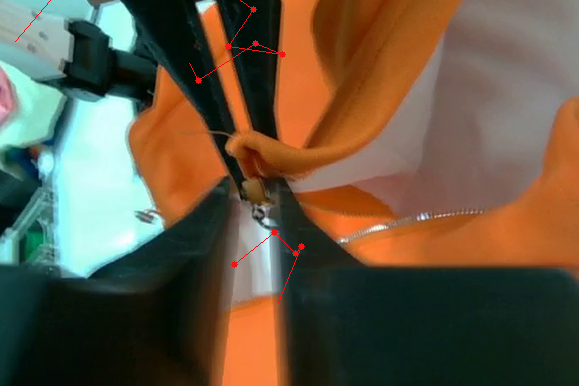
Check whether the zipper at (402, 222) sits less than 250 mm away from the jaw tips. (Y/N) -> Y
